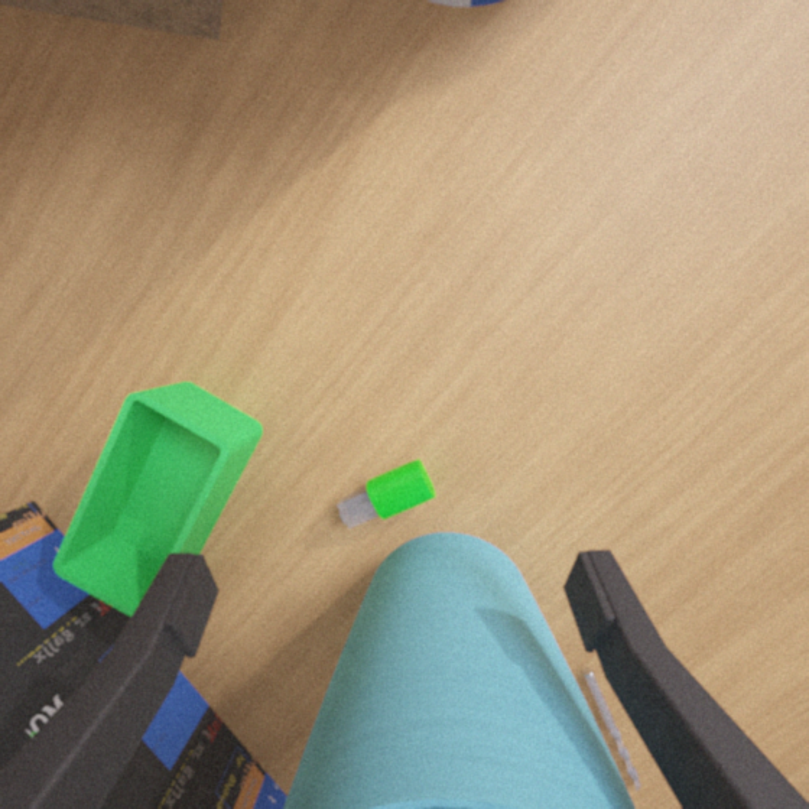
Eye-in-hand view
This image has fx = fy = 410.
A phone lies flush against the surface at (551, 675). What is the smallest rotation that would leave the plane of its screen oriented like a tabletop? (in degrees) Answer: 86
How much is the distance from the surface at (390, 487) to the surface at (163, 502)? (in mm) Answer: 105
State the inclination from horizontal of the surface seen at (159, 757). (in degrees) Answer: 90
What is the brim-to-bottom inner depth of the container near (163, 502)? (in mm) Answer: 28
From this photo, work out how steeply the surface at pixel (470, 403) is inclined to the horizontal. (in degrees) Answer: 0
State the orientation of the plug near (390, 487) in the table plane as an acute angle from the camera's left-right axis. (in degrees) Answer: 26
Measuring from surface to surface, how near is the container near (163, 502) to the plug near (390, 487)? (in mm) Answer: 43
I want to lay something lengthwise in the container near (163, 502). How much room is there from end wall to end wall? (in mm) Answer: 81
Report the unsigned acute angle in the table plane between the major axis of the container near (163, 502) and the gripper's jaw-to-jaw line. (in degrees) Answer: 60
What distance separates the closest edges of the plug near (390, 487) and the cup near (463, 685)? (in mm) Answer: 16
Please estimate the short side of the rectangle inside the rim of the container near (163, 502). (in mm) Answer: 36
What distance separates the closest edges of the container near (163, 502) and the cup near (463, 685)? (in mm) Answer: 71
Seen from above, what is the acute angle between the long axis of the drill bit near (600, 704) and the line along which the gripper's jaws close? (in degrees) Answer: 65
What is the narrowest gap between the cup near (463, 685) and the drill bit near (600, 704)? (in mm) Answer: 31
